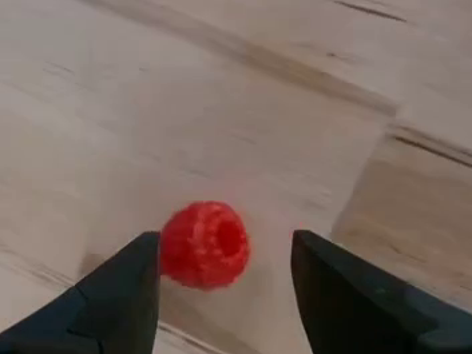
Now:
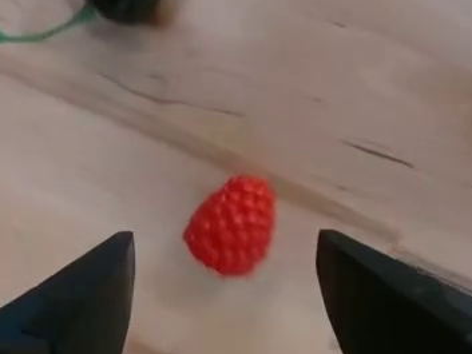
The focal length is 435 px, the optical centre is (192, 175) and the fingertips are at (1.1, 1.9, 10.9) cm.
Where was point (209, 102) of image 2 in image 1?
out of view
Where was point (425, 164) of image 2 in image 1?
[423, 18]
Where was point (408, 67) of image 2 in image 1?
out of view
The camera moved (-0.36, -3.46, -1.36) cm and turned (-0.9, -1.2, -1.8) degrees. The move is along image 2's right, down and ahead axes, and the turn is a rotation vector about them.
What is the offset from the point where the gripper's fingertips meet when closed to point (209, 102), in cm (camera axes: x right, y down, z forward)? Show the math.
Same point in image 1: out of view, so can't triangulate
Estimated depth ~ 12.3 cm
Right of the camera = (x - centre x) * depth / focal length = (209 - 192) * 12.3 / 435 = 0.5 cm
Down from the camera = (y - centre y) * depth / focal length = (102 - 175) * 12.3 / 435 = -2.1 cm
From the fingertips = (right, down, depth) - fingertips = (0.5, -2.1, 12.3) - (1.1, 1.9, 10.9) = (-0.6, -4.0, 1.4) cm
Between the fingers? no
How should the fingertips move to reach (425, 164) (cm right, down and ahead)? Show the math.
Same point in image 1: (423, 18)
Lens distortion: small
Corrected for the turn = (423, 18) rotated by (0.9, 1.2, 1.8) degrees = (441, 16)
Shift in y = 16 - 164 = -148 px
Pixels from centre = 16 - 175 = -159 px
Depth = (focal length * move down - pixels from centre * move ahead) / shift = (435 * (-3.46) - (-159) * (-1.36)) / (-148) = (-1505.1 - 216.24) / (-148) = -1721.34 / (-148) = 11.6 cm
Right of the camera = (x - centre x) * depth / focal length = (425 - 192) * 11.6 / 435 = 6.2 cm
Down from the camera = (y - centre y) * depth / focal length = (164 - 175) * 11.6 / 435 = -0.3 cm
From the fingertips = (right, down, depth) - fingertips = (6.2, -0.3, 11.6) - (1.1, 1.9, 10.9) = (5.1, -2.2, 0.7) cm
Between the fingers? no
